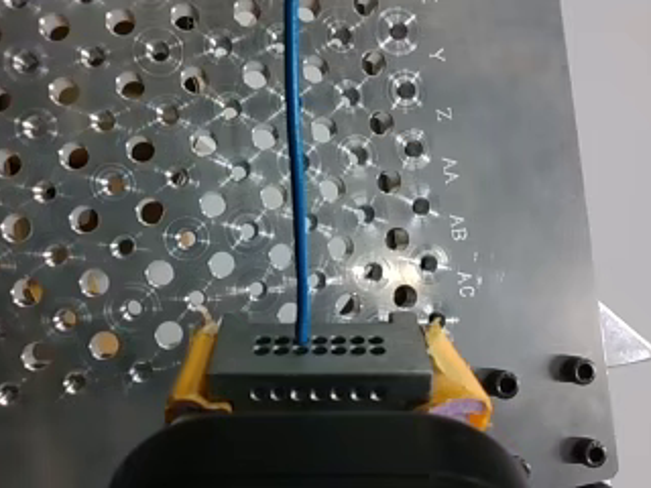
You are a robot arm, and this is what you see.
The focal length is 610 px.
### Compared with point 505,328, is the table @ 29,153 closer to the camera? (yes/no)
Yes.

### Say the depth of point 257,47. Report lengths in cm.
~20.3 centimeters.

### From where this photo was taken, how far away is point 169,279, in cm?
~19.6 centimeters.

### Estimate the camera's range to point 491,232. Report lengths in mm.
~218 millimeters.

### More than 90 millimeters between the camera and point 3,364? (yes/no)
Yes.

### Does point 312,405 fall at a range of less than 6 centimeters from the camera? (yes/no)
No.

